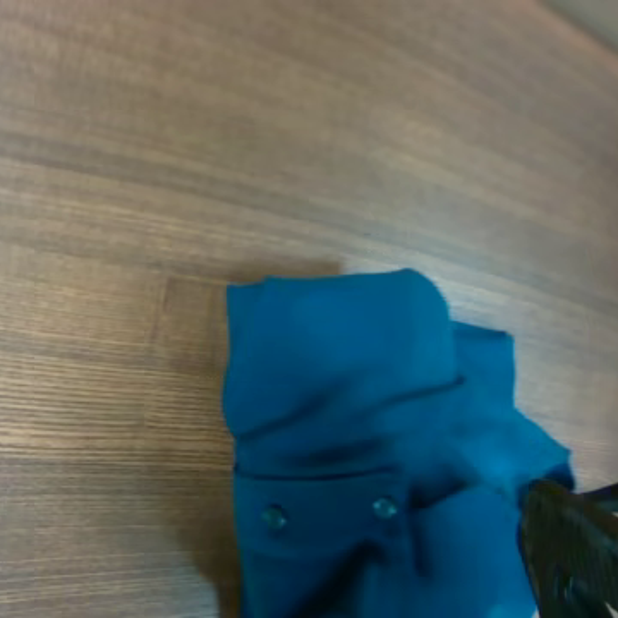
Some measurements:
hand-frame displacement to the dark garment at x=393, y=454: 7.0cm to the right, then 11.5cm down, then 14.8cm forward
